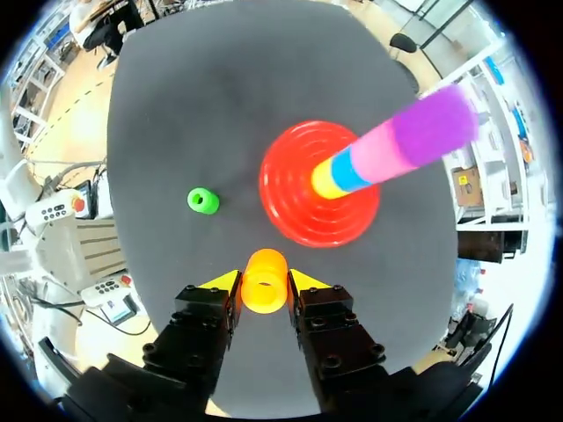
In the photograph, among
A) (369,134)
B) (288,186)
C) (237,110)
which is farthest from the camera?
(237,110)

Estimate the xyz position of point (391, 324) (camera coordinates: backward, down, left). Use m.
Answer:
(-0.247, 0.232, -0.234)

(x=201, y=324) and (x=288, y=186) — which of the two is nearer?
(x=201, y=324)

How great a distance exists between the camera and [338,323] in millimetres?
65

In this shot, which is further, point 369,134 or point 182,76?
point 182,76

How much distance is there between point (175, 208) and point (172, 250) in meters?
0.06

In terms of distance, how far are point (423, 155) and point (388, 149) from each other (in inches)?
0.94

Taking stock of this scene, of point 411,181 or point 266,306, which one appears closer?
point 266,306

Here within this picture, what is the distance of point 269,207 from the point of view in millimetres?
217

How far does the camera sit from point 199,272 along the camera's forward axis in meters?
0.22

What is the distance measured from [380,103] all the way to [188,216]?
38.0 cm

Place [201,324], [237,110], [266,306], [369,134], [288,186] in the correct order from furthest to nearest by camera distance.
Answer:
[237,110], [288,186], [369,134], [266,306], [201,324]

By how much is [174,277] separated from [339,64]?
1.514ft

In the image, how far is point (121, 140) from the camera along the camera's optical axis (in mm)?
218

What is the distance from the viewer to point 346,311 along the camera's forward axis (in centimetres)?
7.0

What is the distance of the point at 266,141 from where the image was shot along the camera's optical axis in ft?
0.79

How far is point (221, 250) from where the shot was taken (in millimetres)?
228

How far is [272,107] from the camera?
24.5 centimetres

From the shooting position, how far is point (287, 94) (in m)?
0.25

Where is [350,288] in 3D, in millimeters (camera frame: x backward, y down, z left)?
(-242, 126, -120)

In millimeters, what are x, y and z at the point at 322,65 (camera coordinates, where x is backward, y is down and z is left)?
(-261, -258, -95)

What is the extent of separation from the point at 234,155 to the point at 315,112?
0.14 metres

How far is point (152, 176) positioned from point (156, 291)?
16.8 cm
